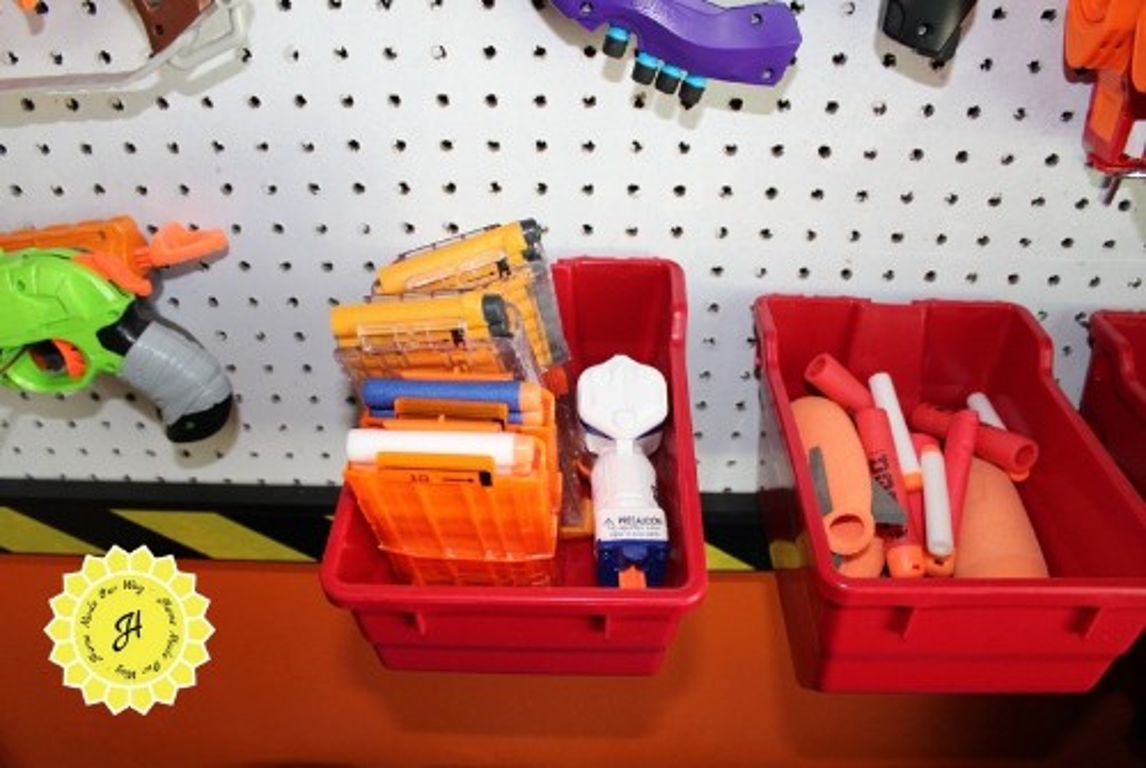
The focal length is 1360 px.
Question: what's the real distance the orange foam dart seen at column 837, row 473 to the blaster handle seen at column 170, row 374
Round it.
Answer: 13 inches

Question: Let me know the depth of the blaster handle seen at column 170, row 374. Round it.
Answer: 26 inches

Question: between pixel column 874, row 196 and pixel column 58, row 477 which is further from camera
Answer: Pixel column 58, row 477

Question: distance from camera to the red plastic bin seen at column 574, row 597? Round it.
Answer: 23 inches

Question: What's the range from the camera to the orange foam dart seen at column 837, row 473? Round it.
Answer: 26 inches

